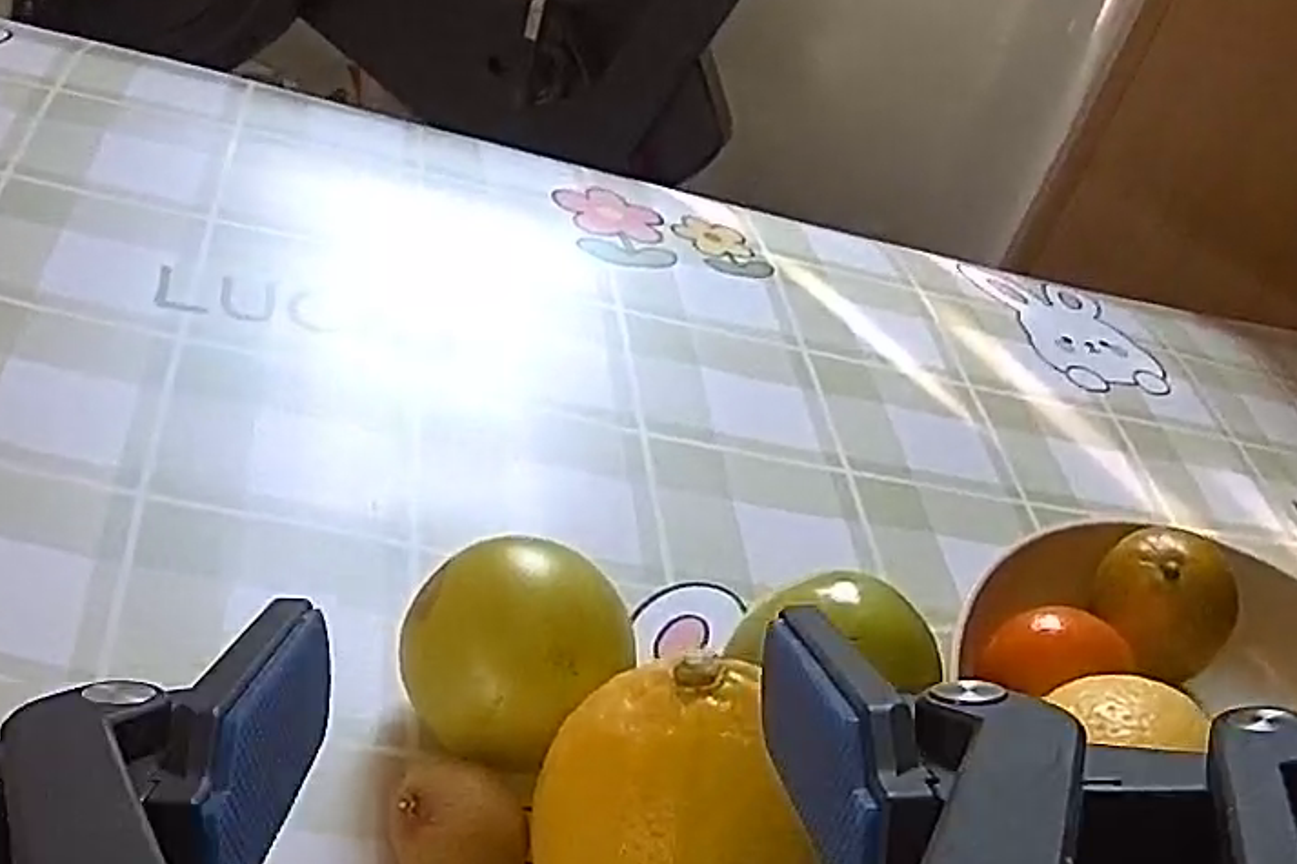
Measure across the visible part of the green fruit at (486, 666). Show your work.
Physical size ~ 4.5 cm
Edge pixels: (427, 732), (585, 558)
Size in the image = sqrt((585 - 427)**2 + (732 - 558)**2) = 235 px
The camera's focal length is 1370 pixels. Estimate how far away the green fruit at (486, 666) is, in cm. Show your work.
Depth = focal length * physical size / size in the image = 1370 * 4.5 / 235 = 26.2 cm
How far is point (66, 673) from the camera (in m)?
0.251
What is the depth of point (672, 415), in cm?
38.5
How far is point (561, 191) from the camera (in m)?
0.479
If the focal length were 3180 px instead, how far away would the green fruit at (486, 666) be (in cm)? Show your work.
Depth = focal length * physical size / size in the image = 3180 * 4.5 / 235 = 60.9 cm
